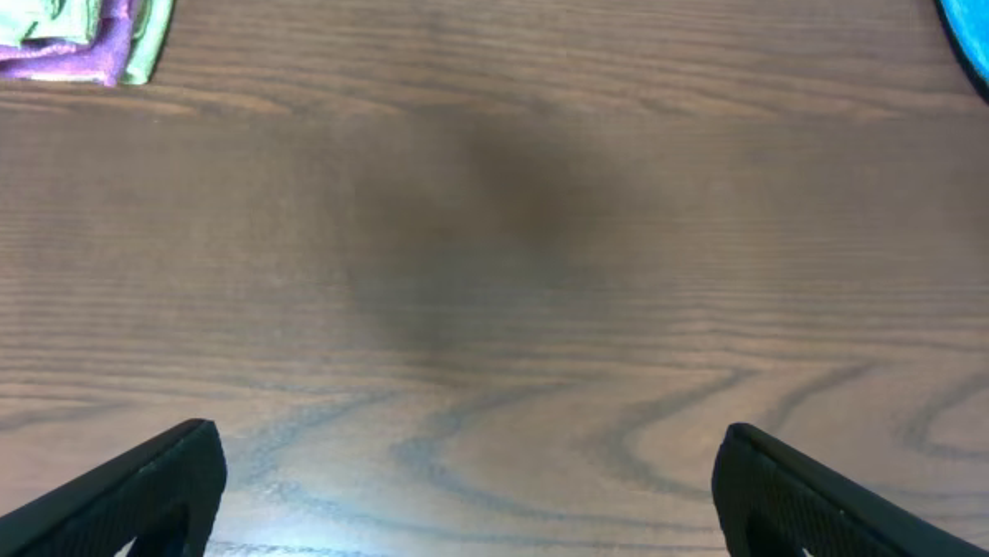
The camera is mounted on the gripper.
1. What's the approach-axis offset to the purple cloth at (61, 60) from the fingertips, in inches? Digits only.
10.4
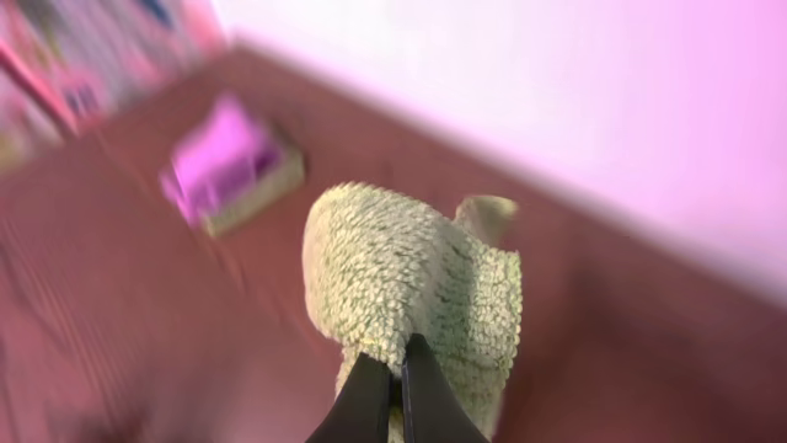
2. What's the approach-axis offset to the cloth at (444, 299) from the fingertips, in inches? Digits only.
1.0
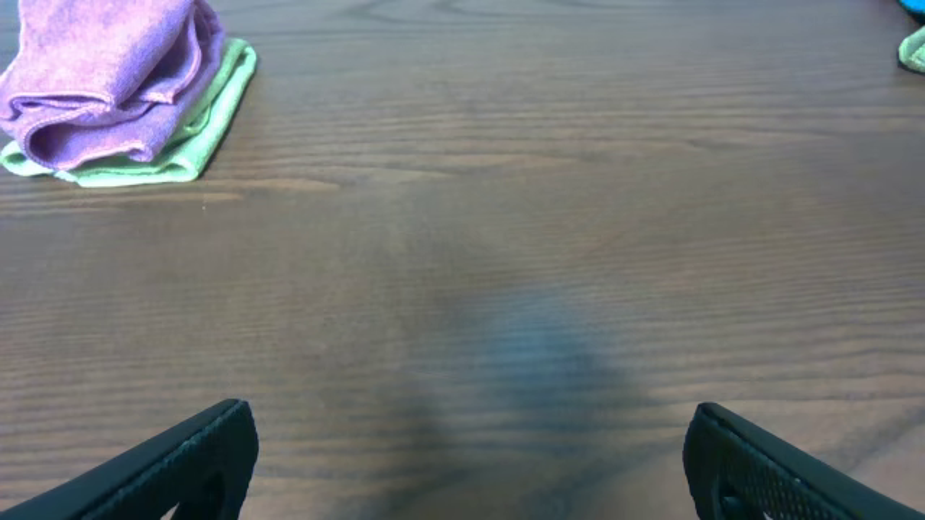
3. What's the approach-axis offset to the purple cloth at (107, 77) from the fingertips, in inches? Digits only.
8.1
